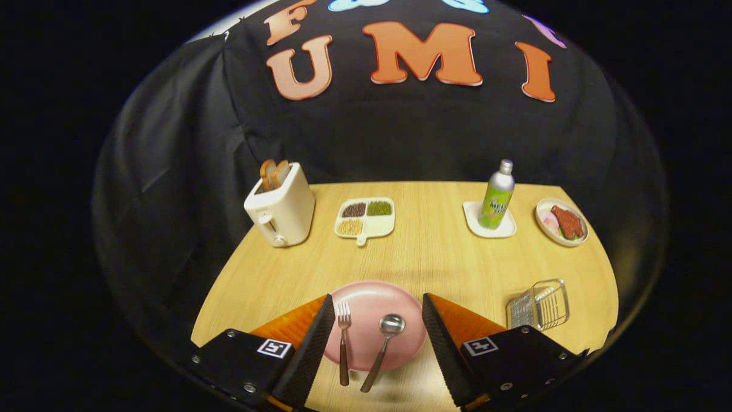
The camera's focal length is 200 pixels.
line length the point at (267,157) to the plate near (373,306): 35 inches
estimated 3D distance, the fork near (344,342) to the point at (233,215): 33 inches
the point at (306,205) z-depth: 21 inches
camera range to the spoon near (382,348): 9 inches
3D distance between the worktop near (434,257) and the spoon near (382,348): 10 inches
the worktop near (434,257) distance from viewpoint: 16 inches
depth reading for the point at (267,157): 34 inches
